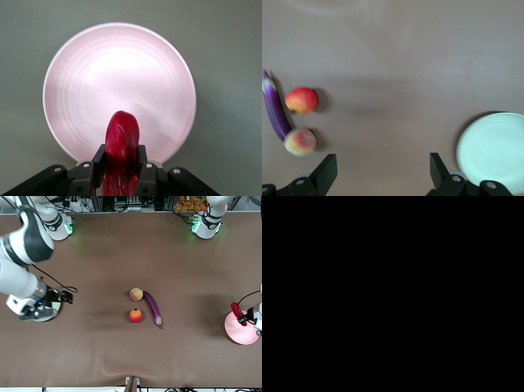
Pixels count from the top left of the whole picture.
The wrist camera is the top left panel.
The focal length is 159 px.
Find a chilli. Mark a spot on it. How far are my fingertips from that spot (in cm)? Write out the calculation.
Where the fingertips would meet: pixel (122, 159), depth ≈ 16.4 cm
Chilli: pixel (120, 141), depth ≈ 13.7 cm
Forward = object depth - fingertip depth = 13.7 - 16.4 = -2.7 cm
Right of the fingertips ≈ 0.1 cm
Down from the fingertips ≈ -2.6 cm
Straight-line distance = √(forward² + right² + down²) = √((-2.7)² + 0.1² + (-2.6)²) = 3.7 cm
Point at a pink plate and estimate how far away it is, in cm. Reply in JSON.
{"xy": [81, 81], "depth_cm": 22.4}
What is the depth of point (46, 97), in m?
0.220
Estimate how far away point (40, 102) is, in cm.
24.3
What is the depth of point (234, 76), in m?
0.221
